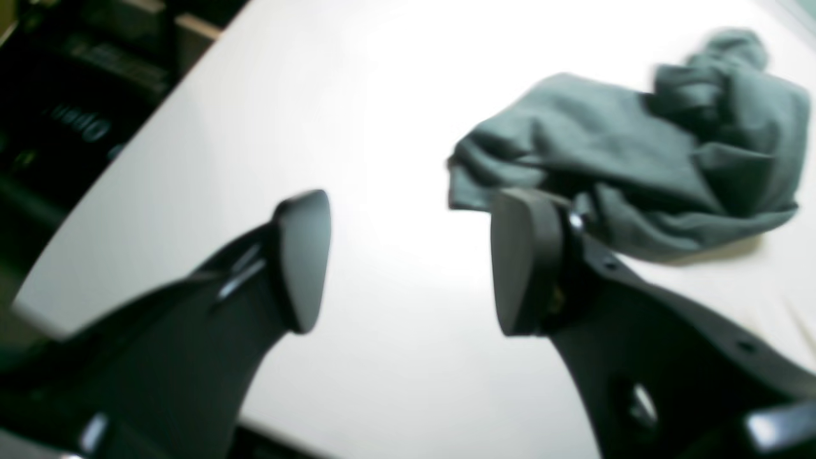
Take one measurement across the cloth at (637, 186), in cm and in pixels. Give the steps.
True span ≈ 16.3 cm
Opposite edges: (611, 84), (657, 260)
Apparent span = √((657 − 611)² + (260 − 84)²) = 182 px
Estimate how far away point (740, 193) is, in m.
0.272
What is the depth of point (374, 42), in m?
0.323
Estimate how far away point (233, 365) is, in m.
0.072
